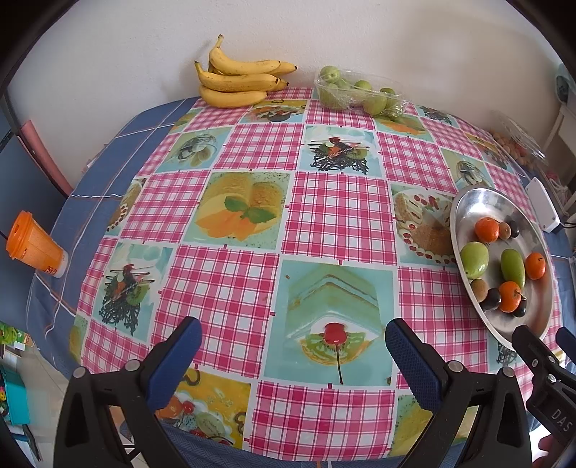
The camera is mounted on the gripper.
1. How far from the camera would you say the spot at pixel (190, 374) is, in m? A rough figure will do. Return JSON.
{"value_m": 0.17}
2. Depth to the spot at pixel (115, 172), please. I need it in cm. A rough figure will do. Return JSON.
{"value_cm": 33}
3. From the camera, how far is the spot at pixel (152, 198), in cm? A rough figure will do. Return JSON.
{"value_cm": 28}
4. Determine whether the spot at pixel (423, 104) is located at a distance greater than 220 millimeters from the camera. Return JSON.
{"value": true}
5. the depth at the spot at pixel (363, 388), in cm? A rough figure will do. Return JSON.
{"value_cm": 16}
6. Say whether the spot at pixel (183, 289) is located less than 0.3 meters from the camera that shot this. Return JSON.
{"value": true}
